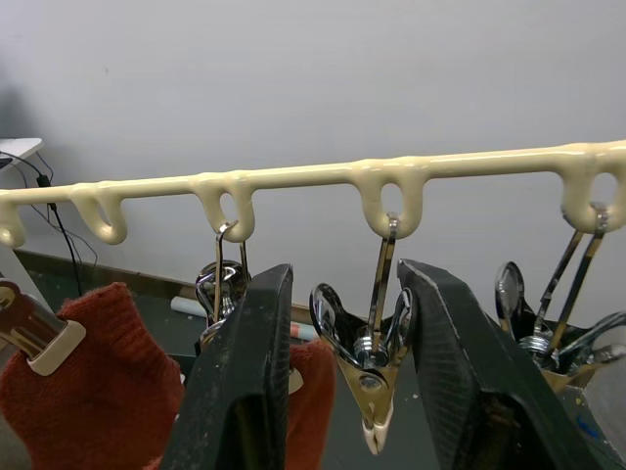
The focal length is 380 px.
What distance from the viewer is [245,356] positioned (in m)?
0.064

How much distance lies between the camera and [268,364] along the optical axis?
0.208 ft

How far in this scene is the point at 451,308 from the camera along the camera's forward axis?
7.3 cm

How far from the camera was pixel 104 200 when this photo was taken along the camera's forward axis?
122 millimetres

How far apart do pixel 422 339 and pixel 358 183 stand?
0.142ft

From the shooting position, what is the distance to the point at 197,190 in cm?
11.8

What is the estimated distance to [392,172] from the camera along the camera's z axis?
102mm

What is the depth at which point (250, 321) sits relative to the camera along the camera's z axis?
0.235 feet

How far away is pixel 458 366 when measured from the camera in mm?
65

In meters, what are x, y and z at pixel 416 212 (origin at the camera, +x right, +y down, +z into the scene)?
(0.028, -0.006, 0.104)

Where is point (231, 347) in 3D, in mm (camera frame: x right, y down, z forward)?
(-14, 19, 66)

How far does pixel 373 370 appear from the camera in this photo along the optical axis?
10.3 cm

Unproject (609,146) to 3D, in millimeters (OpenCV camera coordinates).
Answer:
(72, -22, 93)
